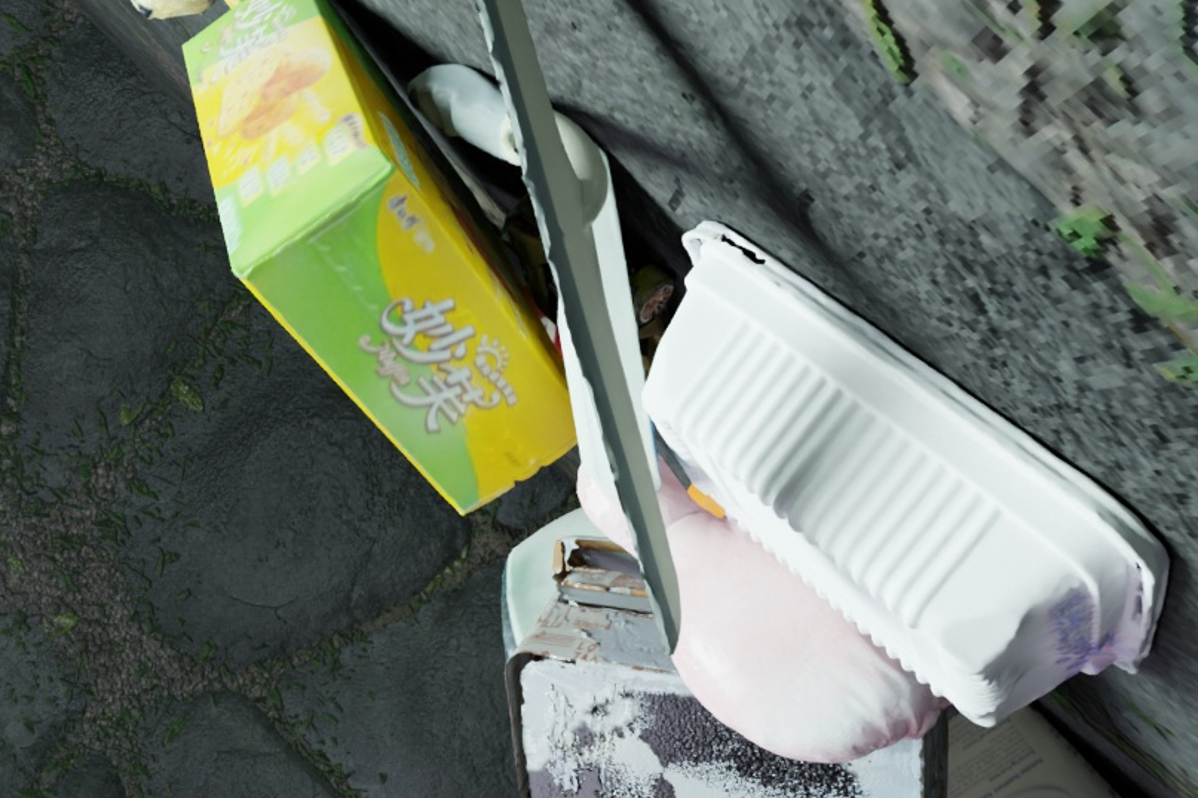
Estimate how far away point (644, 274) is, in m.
0.57
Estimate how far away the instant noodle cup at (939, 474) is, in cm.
43.6
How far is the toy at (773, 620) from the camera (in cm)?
51.8
